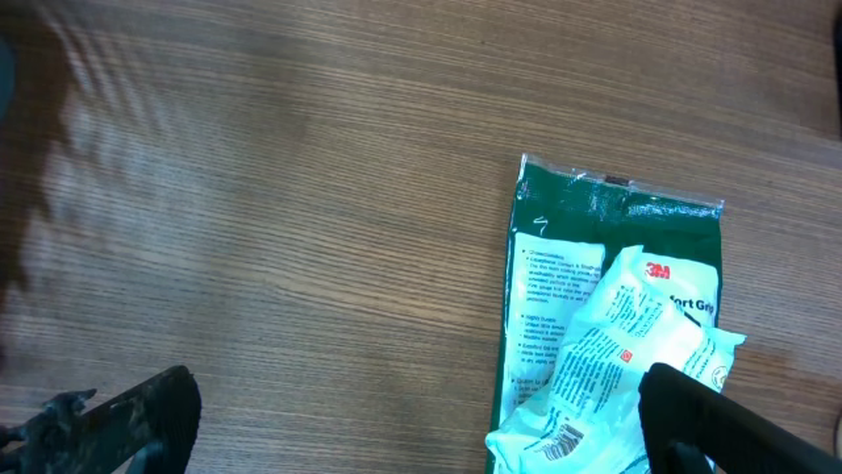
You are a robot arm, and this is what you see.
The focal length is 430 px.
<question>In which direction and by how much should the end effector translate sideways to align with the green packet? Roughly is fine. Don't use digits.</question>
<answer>Right ninety-six millimetres.</answer>
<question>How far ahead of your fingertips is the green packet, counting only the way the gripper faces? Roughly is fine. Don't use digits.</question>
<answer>One hundred sixty millimetres.</answer>
